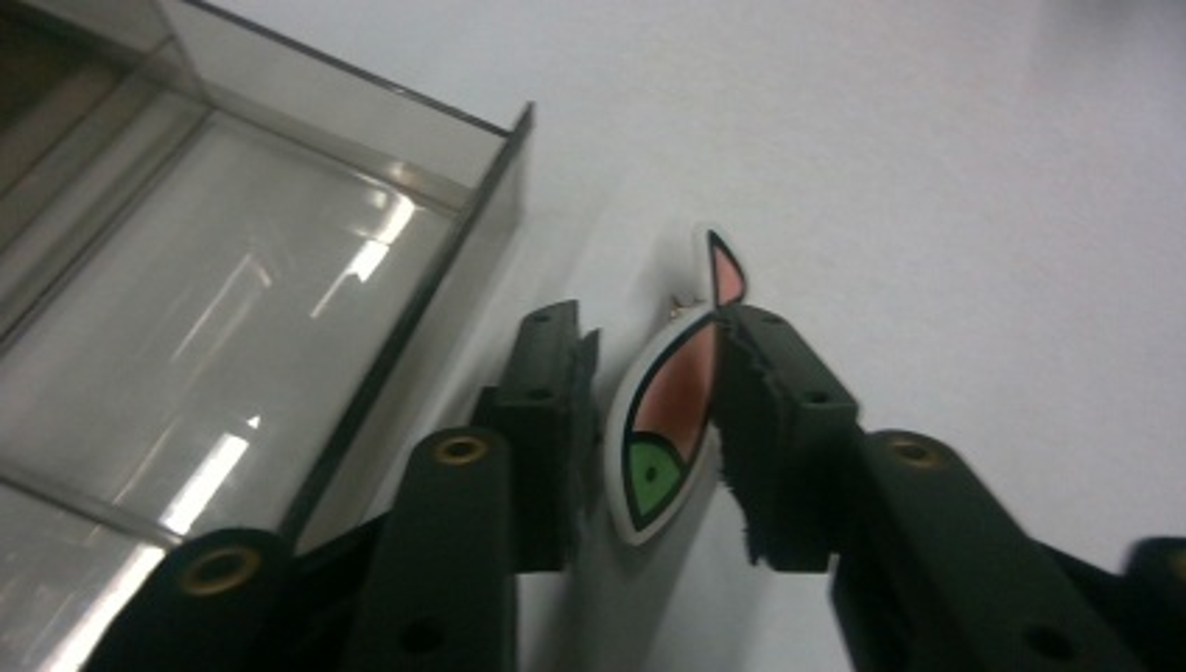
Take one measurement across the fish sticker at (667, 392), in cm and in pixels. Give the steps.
Physical span: about 5.3 cm
Endpoints: (631, 541), (707, 231)
Span in the image = sqrt((707 - 631)^2 + (541 - 231)^2) = 319 px
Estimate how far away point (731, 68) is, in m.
0.15
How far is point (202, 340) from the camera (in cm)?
10.6
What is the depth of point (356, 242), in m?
0.12
